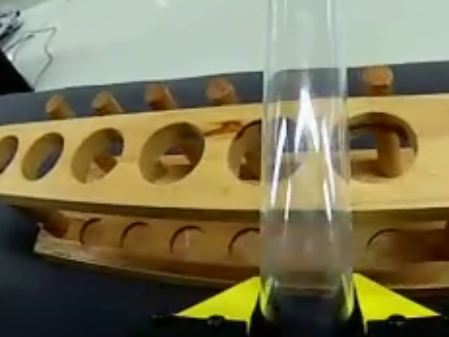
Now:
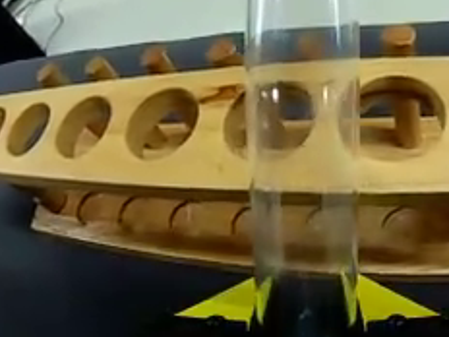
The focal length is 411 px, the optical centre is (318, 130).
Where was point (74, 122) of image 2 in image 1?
[87, 151]
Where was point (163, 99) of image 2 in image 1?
[169, 132]
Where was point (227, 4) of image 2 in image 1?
[214, 48]
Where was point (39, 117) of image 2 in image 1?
[52, 145]
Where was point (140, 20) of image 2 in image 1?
[128, 63]
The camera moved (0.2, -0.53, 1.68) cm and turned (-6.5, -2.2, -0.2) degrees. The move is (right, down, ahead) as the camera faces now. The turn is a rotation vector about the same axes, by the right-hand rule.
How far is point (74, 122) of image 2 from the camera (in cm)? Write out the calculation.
In image 1: (87, 151)
Lens distortion: too large to triangulate
Estimated depth ≈ 11.4 cm
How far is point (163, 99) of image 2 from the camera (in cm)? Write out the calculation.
In image 1: (169, 132)
Lens distortion: too large to triangulate
Estimated depth ≈ 10.8 cm
